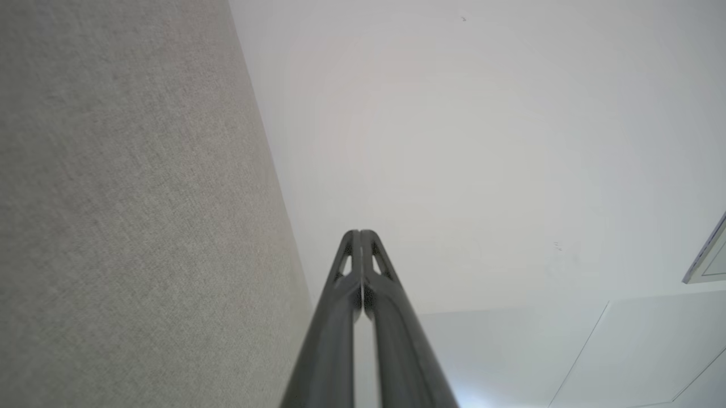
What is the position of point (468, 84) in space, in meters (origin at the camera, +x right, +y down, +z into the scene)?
(0.193, -0.199, 0.499)

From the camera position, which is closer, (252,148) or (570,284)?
(252,148)

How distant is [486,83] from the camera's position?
49.5cm

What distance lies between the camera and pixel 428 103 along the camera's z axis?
0.527 m

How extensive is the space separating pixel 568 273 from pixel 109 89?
91.4 cm

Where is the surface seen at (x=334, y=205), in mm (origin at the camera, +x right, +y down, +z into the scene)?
(-64, 27, 678)

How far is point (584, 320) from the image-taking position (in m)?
0.846

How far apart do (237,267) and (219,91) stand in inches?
6.97

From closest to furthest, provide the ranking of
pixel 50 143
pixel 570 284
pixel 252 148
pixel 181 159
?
pixel 50 143
pixel 181 159
pixel 252 148
pixel 570 284

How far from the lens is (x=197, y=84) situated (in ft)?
0.802

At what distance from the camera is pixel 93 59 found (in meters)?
0.150

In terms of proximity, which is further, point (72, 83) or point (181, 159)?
point (181, 159)

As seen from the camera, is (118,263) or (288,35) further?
(288,35)

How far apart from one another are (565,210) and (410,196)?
1.131 feet

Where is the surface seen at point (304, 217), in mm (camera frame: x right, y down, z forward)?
(-143, 57, 703)

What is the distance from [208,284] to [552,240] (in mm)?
724

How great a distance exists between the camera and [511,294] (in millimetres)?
765

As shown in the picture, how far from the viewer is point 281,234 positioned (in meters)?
0.414

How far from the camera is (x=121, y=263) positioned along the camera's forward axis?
0.157m

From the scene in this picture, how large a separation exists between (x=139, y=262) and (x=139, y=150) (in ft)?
0.233

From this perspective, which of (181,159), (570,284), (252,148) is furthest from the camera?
(570,284)

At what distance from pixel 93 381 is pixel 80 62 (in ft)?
0.556

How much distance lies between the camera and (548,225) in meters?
0.637
